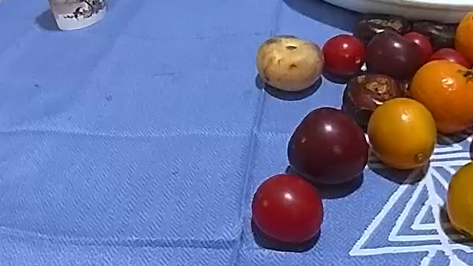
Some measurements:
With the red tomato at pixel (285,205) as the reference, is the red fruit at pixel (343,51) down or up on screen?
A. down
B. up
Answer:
B.
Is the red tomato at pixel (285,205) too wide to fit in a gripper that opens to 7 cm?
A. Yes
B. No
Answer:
B.
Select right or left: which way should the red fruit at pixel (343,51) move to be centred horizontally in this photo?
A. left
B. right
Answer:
A.
